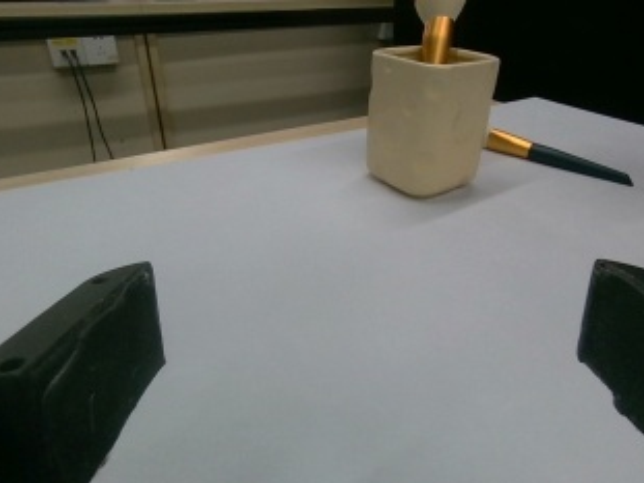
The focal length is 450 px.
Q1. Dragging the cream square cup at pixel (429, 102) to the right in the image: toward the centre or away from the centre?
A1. away from the centre

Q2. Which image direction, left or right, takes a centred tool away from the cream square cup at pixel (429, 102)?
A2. left

